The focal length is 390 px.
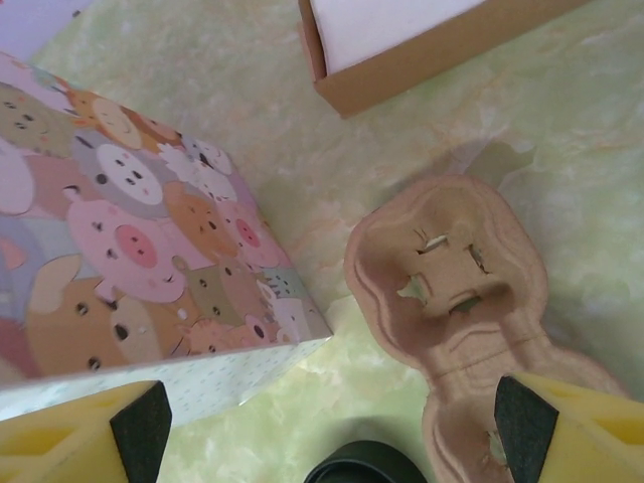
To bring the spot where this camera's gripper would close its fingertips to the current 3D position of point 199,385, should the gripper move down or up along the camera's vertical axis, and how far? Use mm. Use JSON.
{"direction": "down", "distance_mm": 42}

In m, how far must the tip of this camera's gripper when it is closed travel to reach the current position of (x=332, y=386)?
0.223

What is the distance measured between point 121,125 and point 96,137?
0.038 meters

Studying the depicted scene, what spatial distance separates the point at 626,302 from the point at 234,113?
0.350 metres

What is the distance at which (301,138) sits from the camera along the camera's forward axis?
346 mm

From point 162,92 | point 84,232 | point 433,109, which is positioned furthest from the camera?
point 162,92

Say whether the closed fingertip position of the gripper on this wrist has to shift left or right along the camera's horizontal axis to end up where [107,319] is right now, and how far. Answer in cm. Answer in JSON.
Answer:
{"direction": "left", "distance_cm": 8.7}

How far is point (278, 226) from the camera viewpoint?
1.134 feet

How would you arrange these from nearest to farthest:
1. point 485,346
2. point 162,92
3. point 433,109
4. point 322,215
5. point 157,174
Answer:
point 485,346, point 157,174, point 433,109, point 322,215, point 162,92

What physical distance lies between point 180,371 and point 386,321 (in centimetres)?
12.2

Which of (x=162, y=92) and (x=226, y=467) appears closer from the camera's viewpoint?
(x=226, y=467)

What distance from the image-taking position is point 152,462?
0.087 meters

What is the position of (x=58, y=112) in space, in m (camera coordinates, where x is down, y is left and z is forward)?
(-0.073, 0.149, 0.218)

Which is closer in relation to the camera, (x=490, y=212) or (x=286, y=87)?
(x=490, y=212)

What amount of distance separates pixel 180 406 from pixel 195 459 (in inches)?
6.77

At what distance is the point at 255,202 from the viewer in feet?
1.174

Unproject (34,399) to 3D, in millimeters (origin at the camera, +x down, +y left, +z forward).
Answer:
(51, 94, 126)

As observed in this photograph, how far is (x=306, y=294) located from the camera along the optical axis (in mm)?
316

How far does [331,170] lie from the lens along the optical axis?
327 millimetres

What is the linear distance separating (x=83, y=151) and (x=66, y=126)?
0.063 feet

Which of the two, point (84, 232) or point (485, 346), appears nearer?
point (84, 232)

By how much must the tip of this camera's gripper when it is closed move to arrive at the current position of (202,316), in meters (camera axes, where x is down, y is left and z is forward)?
(0.001, 0.064, 0.106)

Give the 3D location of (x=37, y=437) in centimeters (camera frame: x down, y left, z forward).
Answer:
(3.5, 5.2, 7.0)

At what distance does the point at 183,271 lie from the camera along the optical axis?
0.689 ft

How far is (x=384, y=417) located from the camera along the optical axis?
280mm

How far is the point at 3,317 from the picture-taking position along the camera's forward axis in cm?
12.2

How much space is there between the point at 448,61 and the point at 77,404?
0.959 ft
